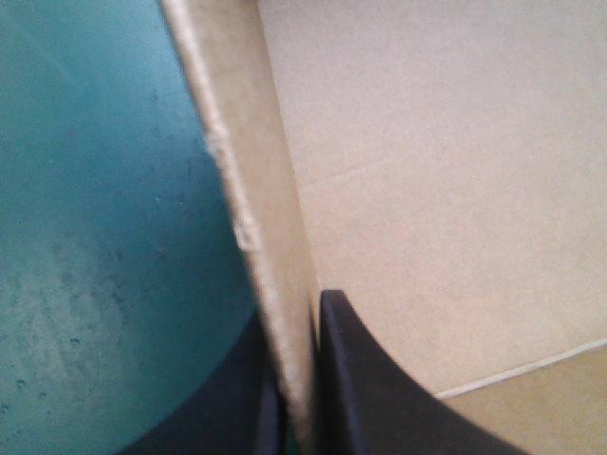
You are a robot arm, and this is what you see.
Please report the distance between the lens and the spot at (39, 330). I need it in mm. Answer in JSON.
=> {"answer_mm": 216}
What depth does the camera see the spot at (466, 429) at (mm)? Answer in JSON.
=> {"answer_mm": 62}
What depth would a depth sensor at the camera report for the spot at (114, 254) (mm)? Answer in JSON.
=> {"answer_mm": 213}
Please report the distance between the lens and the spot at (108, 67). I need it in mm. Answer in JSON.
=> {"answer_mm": 205}
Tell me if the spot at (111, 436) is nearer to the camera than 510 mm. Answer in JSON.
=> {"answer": true}
